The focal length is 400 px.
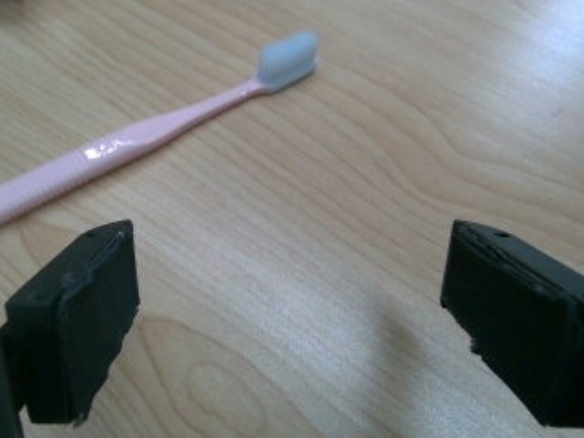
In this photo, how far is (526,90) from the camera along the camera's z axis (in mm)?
178

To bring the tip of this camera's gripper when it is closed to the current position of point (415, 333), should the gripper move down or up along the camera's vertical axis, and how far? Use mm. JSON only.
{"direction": "down", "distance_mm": 27}

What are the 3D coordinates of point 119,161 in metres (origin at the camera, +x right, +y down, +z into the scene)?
(-0.063, -0.021, 0.139)

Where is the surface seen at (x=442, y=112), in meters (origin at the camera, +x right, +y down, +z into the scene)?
(0.061, -0.044, 0.168)

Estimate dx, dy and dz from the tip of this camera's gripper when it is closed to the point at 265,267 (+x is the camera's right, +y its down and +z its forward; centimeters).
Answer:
(-0.7, 0.9, 1.4)

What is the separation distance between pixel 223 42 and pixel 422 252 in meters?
0.126

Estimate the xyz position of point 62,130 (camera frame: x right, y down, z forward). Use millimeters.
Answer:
(-89, -35, 146)

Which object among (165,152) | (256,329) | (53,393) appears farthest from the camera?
(165,152)

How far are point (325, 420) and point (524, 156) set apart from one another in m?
0.123

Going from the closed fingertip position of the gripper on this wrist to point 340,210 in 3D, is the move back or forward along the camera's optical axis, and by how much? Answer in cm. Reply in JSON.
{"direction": "forward", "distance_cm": 2.7}

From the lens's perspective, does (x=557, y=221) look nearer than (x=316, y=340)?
No

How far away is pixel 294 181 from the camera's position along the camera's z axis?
0.144 meters

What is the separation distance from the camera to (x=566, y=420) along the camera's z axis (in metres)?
0.068

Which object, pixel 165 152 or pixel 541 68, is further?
pixel 541 68

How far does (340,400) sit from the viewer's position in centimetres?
11.0

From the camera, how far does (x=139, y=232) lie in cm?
12.8

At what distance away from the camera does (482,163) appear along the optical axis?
156mm

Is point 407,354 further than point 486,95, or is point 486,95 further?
point 486,95

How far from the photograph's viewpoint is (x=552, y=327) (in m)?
0.067

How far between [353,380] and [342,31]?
0.153 metres

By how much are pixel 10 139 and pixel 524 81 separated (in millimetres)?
214

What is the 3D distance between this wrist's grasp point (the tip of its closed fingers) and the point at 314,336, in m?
0.030

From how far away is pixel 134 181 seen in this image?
13.8cm

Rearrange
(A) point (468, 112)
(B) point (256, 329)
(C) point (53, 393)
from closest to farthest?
(C) point (53, 393)
(B) point (256, 329)
(A) point (468, 112)

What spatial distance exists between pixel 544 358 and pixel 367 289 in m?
0.061

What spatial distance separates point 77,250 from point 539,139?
0.170 meters

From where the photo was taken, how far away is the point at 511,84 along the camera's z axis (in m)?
0.179
